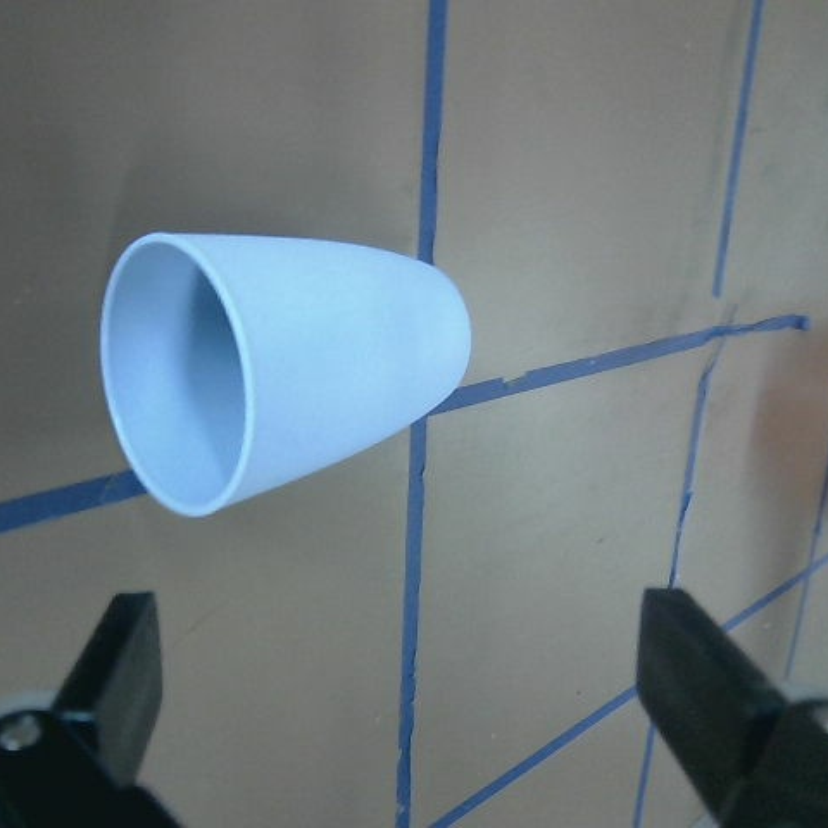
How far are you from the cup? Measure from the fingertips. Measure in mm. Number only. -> 77
